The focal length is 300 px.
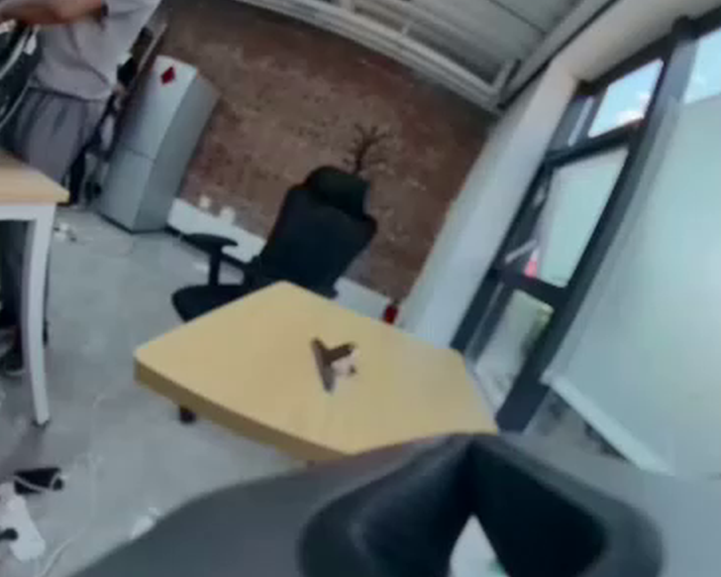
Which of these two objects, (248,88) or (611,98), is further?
(248,88)

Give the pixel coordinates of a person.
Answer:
(78,38)

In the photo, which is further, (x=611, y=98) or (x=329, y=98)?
(x=329, y=98)

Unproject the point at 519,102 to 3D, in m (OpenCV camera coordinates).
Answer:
(1.218, -1.598, 1.995)

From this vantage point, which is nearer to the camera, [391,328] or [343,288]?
[391,328]

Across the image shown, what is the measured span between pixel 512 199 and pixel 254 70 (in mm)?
2984

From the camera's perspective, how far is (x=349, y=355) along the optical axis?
602mm

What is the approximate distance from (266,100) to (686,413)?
12.589ft

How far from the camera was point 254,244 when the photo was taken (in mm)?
3212

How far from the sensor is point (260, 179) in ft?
10.16

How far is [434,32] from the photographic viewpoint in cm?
239.2

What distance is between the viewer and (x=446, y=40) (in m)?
2.41

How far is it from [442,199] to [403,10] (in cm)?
196.9

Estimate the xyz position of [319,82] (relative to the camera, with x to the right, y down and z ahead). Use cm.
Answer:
(-54.0, -208.7, 284.8)

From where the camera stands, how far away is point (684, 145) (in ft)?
1.99

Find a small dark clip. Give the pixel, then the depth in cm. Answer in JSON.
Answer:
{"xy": [331, 359], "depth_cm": 58.9}

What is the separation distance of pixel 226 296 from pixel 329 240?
0.53 meters

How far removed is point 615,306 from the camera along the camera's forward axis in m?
0.78

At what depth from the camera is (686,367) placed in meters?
0.45
